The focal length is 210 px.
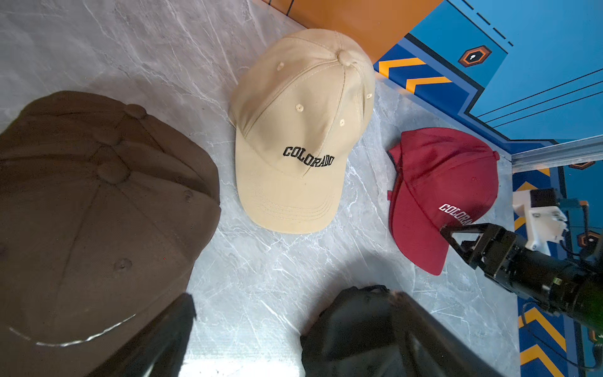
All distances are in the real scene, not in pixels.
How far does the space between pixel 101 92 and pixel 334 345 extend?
1.347 feet

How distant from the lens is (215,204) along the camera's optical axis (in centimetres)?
19.6

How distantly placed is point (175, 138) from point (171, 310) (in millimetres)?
161

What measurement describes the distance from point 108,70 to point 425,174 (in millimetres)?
500

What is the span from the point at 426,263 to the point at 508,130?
1.525 ft

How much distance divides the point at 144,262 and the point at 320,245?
0.790 feet

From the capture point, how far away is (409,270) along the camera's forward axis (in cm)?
40.3

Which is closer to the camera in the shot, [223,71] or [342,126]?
[342,126]

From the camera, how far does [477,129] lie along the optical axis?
1.936 ft

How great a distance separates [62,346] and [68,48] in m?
0.295

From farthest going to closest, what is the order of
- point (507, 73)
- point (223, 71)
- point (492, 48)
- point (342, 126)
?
point (507, 73) → point (492, 48) → point (223, 71) → point (342, 126)

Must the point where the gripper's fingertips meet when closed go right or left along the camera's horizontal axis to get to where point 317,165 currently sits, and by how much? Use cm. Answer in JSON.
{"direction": "right", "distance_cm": 3.0}

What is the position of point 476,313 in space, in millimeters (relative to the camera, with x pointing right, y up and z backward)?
(402, -267, -467)

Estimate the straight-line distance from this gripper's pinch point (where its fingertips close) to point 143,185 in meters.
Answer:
0.134

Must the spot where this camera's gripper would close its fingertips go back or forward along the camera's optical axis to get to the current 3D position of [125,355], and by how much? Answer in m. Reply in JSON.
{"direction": "back", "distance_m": 0.035}

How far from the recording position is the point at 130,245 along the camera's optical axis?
14.3 cm

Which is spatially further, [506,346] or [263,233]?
[506,346]

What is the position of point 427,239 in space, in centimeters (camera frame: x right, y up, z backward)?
(24.9, -9.6, -39.6)

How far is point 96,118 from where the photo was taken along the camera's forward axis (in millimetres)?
169

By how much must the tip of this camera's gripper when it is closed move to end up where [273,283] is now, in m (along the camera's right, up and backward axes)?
(-0.032, -0.081, -0.206)

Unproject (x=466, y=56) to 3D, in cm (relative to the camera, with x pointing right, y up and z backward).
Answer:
(32.6, 22.8, -40.0)

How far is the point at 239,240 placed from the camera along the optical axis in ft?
0.955

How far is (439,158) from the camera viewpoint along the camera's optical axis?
389mm

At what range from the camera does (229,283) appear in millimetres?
279

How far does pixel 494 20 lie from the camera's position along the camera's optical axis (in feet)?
1.107

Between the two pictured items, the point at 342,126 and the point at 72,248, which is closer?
the point at 72,248

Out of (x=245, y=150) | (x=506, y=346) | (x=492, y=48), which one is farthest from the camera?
(x=506, y=346)
